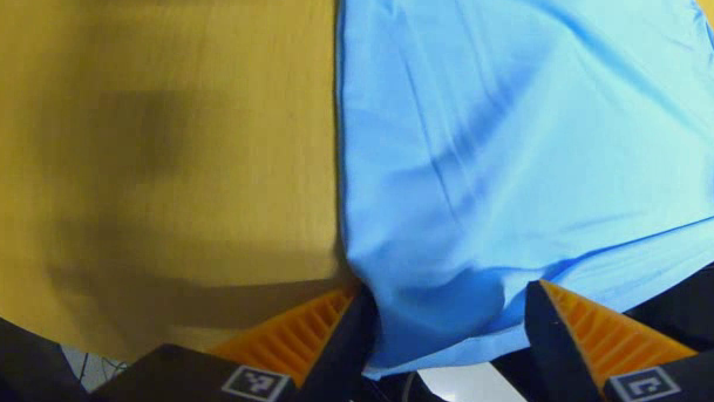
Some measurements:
Operator: How much distance separates the camera from point (566, 185)?
Robot: ~17.3 cm.
Operator: At what distance from the camera does point (682, 163) appear?
Robot: ~19.4 cm.
Operator: Point (471, 149): less than 8.9 cm from camera?
Robot: No.
Operator: Depth to point (292, 88), please.
Robot: ~15.5 cm.
